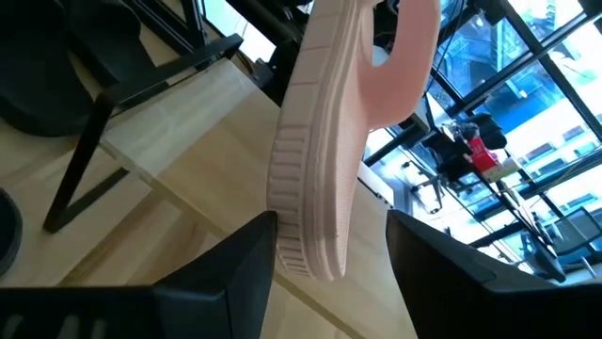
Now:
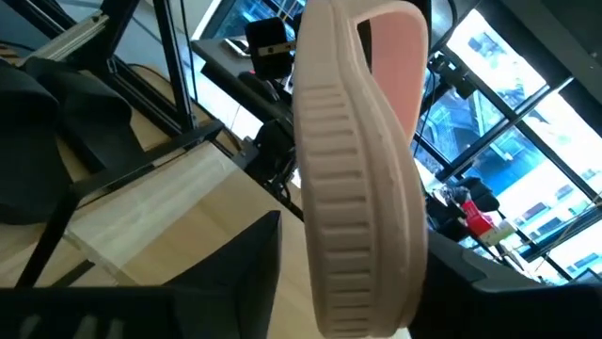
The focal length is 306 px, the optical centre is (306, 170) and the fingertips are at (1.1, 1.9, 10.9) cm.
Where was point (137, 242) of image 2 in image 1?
[169, 153]
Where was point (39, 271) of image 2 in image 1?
[80, 177]
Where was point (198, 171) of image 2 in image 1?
[219, 88]
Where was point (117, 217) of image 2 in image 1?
[146, 128]
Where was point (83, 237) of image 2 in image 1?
[117, 146]
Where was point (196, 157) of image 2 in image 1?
[214, 74]
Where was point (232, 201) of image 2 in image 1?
[252, 120]
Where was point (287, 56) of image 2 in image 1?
out of view
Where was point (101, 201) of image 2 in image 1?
[129, 112]
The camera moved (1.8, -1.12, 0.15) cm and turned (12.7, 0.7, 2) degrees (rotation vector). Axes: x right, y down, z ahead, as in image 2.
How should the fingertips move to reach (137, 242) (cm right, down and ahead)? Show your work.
Same point in image 1: (169, 153)
Lens distortion: small
Corrected for the turn = (169, 153) rotated by (-12.7, -0.7, -2) degrees = (163, 226)
Disparity in x = 163 - 137 = 26 px
Pixels from centre = 163 - 306 = -143 px
Depth = (focal length * move right - pixels from centre * move ahead) / disparity = (306 * 1.8 - (-143) * 0.15) / 26 = (550.8 - (-21.45)) / 26 = 572.25 / 26 = 22.0 cm
Right of the camera: about -12.3 cm
Down from the camera: about 5.2 cm
Offset = (right, down, depth) - fingertips = (-12.3, 5.2, 22.0) - (1.1, 1.9, 10.9) = (-13.4, 3.3, 11.1) cm
Would closing now pinch that exact spot? no
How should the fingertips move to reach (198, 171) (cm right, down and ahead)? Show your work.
Same point in image 1: (219, 88)
Lens distortion: small
Corrected for the turn = (219, 88) rotated by (-12.7, -0.7, -2) degrees = (216, 161)
Disparity in x = 216 - 198 = 18 px
Pixels from centre = 216 - 306 = -90 px
Depth = (focal length * move right - pixels from centre * move ahead) / disparity = (306 * 1.8 - (-90) * 0.15) / 18 = (550.8 - (-13.5)) / 18 = 564.3 / 18 = 31.3 cm
Right of the camera = (x - centre x) * depth / focal length = (198 - 306) * 31.3 / 306 = -11.0 cm
Down from the camera = (y - centre y) * depth / focal length = (171 - 170) * 31.3 / 306 = 0.1 cm
Offset = (right, down, depth) - fingertips = (-11.0, 0.1, 31.3) - (1.1, 1.9, 10.9) = (-12.1, -1.8, 20.4) cm
Would closing now pinch that exact spot? no
